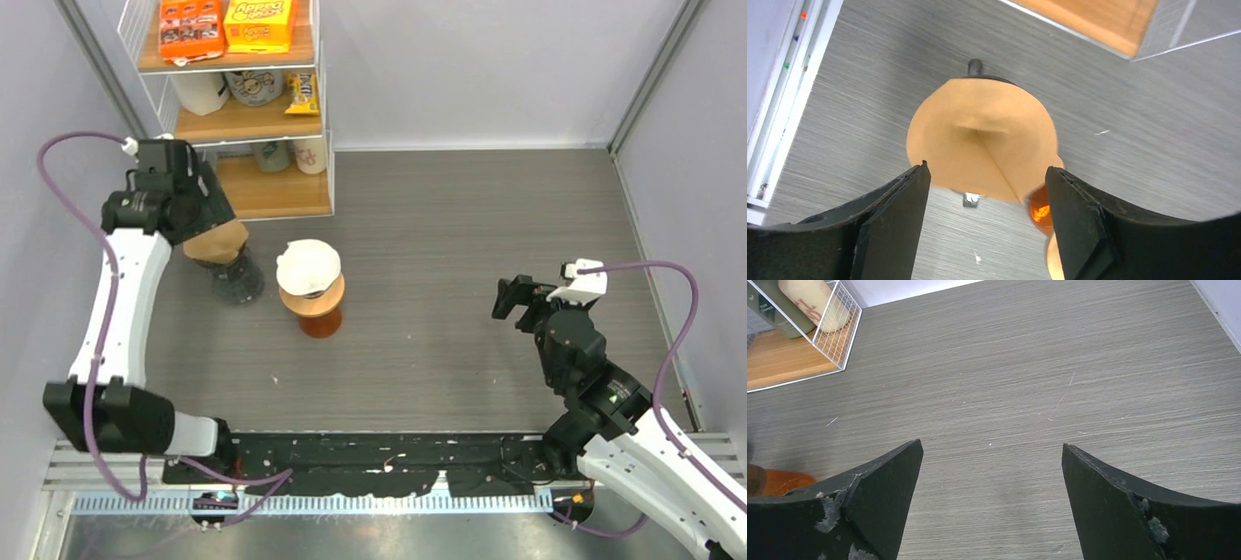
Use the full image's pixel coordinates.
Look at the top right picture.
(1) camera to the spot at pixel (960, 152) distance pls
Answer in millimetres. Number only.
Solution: 216
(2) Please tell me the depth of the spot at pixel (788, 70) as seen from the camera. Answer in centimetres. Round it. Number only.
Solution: 35
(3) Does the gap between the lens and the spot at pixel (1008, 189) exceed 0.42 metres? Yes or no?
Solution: no
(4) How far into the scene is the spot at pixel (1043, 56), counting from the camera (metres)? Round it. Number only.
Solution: 0.38
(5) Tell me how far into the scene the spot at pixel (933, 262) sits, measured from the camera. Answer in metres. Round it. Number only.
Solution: 0.41
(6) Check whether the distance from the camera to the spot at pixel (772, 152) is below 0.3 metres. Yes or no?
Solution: no
